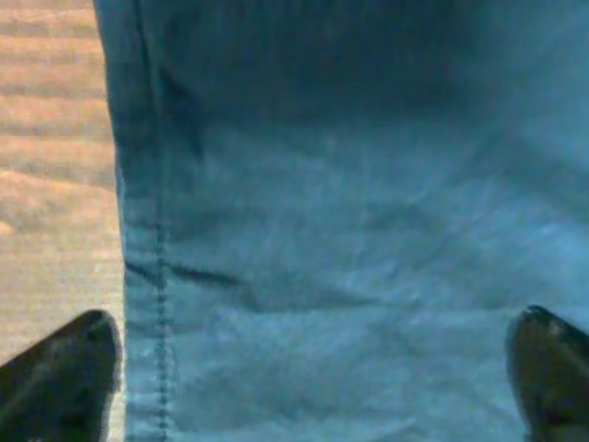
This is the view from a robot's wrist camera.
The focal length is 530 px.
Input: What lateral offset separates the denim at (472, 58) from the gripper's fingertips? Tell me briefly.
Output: It comes to 49 mm right.
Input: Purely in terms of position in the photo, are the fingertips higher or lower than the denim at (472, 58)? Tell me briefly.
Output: The fingertips are lower in the photo.
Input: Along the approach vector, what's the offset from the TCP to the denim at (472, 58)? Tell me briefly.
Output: Close to 89 mm.
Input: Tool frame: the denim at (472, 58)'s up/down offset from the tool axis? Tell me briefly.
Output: Around 25 mm up, I think.
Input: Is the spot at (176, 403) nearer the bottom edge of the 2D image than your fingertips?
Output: Yes.
